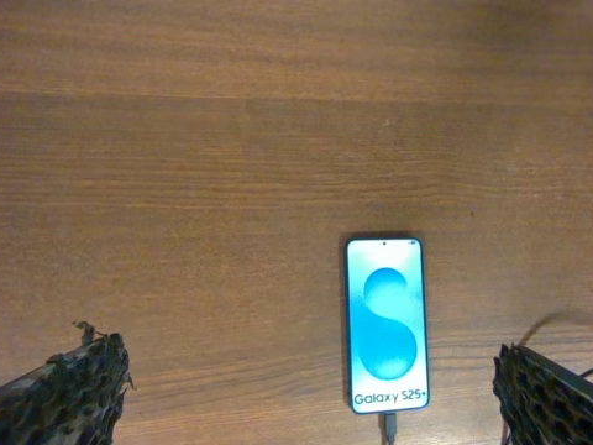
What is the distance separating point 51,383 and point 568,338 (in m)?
0.475

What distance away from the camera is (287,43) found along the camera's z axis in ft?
1.308

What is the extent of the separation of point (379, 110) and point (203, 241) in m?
0.217

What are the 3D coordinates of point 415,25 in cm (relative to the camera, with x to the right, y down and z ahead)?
(12.8, -21.1, 42.1)

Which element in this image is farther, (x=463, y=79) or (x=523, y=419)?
(x=463, y=79)

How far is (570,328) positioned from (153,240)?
1.401 ft

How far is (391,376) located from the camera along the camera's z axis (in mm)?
364

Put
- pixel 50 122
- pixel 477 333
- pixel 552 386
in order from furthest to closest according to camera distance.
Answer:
1. pixel 477 333
2. pixel 50 122
3. pixel 552 386

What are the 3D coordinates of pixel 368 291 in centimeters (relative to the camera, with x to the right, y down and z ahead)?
(6.8, 6.4, 37.1)

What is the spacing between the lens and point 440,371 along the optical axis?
380mm

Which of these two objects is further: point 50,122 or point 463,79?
point 463,79

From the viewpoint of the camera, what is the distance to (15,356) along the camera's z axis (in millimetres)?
334

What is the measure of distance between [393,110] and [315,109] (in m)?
0.081

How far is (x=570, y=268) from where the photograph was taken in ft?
1.353

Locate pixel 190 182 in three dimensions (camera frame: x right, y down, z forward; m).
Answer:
(-0.095, -0.037, 0.370)

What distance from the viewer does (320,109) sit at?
15.57 inches

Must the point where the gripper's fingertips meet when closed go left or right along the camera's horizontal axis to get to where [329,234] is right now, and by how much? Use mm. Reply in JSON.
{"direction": "right", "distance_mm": 27}

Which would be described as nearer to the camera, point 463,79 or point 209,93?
point 209,93

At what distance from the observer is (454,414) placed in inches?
14.83

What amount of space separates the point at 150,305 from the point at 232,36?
0.864 ft

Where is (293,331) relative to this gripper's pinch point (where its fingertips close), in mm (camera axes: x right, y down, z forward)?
(-7, 66, 271)

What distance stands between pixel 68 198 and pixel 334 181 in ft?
0.773

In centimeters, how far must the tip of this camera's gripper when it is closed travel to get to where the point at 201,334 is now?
28.2

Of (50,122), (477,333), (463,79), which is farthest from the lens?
(463,79)

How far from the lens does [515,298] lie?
1.311 ft

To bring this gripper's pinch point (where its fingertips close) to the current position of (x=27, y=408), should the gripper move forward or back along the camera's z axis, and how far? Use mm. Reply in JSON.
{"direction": "back", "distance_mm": 27}

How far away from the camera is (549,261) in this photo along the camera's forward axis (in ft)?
1.346
